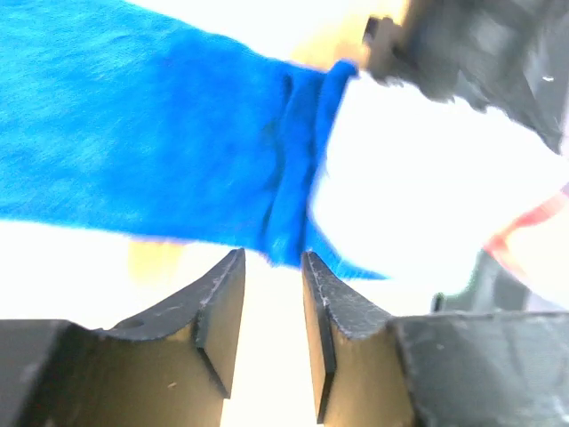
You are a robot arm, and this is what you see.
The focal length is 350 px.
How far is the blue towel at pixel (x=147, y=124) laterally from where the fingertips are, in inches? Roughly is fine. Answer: left by 3 in
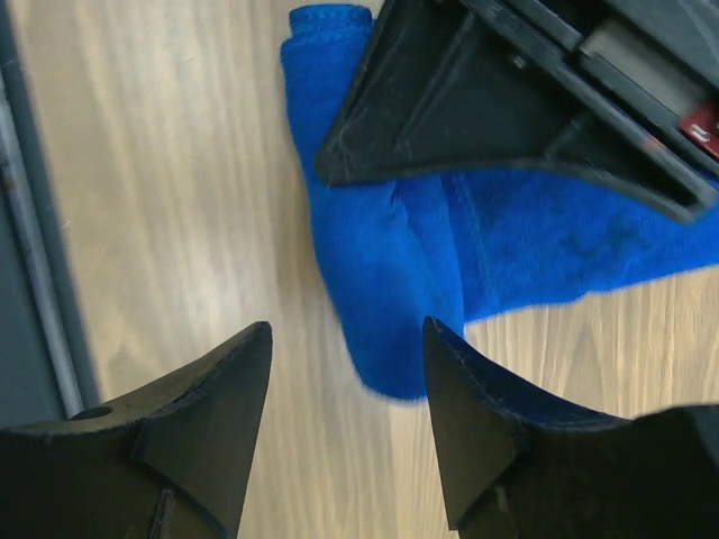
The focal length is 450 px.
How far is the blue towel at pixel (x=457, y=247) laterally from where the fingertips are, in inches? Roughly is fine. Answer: right by 2 in
